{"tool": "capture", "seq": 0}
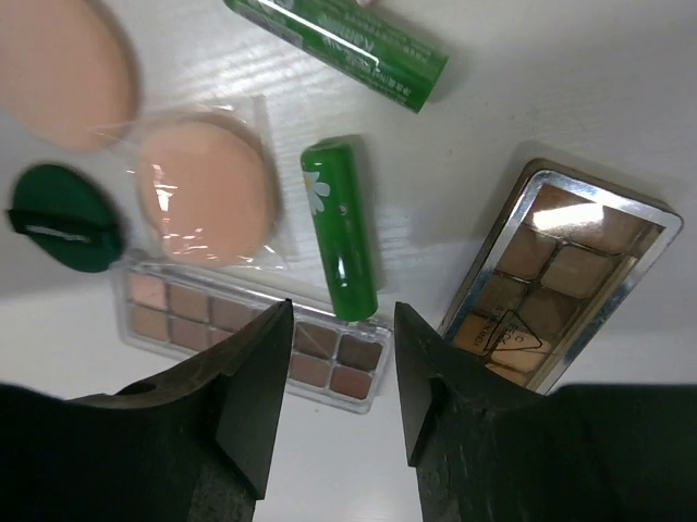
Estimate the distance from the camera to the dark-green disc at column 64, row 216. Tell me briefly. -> Around 18.5cm.
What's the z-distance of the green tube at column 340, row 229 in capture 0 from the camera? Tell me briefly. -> Roughly 15.1cm from the viewpoint.
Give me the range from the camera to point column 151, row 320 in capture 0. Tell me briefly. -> Somewhere near 21.3cm.
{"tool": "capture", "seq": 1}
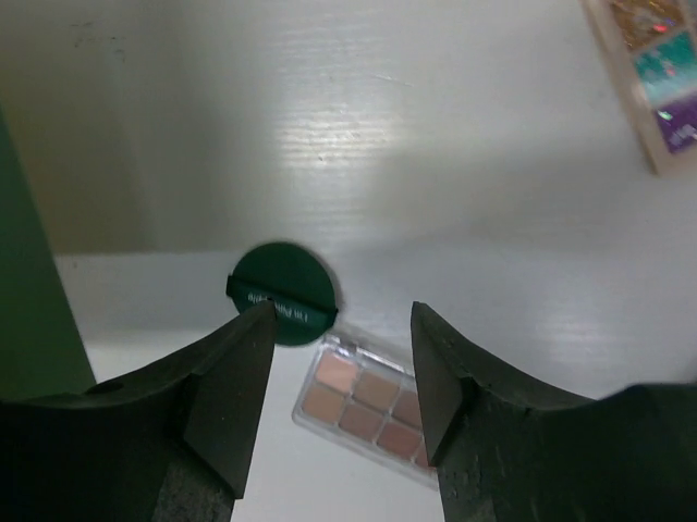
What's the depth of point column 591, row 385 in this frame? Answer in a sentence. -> It's roughly 18.7cm from the lens.
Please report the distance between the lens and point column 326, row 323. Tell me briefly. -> Maybe 19.5cm.
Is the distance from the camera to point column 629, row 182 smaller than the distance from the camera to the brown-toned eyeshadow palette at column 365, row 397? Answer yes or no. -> yes
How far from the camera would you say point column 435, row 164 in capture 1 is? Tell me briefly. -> Close to 17.2cm.
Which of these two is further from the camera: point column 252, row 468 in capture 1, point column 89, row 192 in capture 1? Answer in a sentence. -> Point column 252, row 468 in capture 1 lies farther out.
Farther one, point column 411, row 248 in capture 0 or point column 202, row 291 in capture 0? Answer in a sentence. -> That's point column 202, row 291 in capture 0.
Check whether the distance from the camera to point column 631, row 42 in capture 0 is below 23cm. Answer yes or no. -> yes
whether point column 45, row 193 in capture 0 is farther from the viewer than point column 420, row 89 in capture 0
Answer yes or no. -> yes
